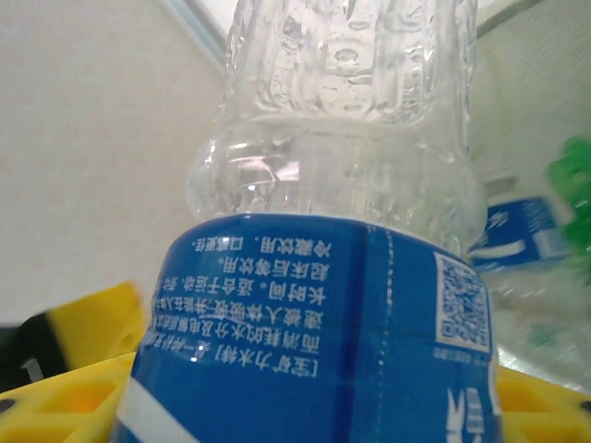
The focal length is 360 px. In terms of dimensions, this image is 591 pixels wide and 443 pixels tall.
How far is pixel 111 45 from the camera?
1.967 ft

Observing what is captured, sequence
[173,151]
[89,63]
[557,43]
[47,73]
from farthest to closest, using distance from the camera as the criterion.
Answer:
[173,151]
[89,63]
[47,73]
[557,43]

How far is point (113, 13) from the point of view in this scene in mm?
597

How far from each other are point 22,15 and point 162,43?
21.0 centimetres

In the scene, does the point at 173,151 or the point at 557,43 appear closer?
the point at 557,43

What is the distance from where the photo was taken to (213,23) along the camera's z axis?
0.693m

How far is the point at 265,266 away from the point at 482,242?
9.99 inches

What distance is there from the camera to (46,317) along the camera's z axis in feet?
0.689

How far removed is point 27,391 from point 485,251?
0.901ft

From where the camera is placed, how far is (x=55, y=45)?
0.542m

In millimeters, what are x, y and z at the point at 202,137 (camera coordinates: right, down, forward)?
(-190, -178, 746)

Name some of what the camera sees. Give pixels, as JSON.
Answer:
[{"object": "clear bottle", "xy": [323, 305]}]

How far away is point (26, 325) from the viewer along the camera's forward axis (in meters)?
0.211

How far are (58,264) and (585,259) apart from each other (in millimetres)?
668

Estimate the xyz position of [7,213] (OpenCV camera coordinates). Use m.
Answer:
(-0.416, -0.016, 0.521)

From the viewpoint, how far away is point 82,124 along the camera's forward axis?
0.580 meters

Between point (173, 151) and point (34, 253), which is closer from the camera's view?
point (34, 253)

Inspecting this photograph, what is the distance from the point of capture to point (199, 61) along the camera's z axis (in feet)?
2.367
